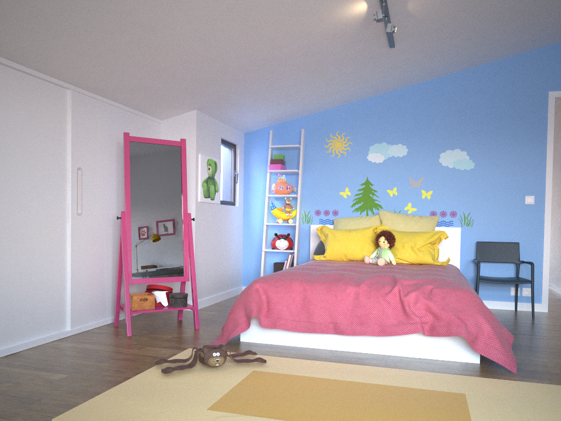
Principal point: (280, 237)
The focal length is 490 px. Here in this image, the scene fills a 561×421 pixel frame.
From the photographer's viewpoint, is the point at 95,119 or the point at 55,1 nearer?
the point at 55,1

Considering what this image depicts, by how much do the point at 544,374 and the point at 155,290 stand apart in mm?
2668

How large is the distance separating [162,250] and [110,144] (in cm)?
94

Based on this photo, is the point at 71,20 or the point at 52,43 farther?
the point at 52,43

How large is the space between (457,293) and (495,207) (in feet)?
7.24

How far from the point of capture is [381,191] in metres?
5.16

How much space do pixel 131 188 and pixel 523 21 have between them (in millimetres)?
3398

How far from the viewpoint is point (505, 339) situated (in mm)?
2882

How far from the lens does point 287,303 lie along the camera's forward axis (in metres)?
3.22

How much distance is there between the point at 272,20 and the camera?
304 cm

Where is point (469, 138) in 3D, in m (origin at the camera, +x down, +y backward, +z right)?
(-1.00, -4.89, 1.90)

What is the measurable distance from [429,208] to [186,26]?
123 inches

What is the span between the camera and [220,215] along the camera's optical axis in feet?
16.4

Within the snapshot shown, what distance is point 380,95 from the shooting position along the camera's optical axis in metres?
5.14

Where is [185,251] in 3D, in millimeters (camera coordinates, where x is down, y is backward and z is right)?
(116, -3836, -747)

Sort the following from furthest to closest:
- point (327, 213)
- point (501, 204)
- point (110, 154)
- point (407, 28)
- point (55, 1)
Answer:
point (327, 213) > point (501, 204) > point (110, 154) > point (407, 28) > point (55, 1)

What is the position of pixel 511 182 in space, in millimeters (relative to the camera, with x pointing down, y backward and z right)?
(-542, -4789, 2280)

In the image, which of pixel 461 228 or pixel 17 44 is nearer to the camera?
pixel 17 44

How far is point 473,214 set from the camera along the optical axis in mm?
4896

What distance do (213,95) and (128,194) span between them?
119 cm

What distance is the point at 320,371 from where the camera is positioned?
2691 millimetres

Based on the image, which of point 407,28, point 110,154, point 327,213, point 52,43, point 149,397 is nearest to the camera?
point 149,397

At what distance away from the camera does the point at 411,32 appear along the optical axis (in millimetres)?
3677
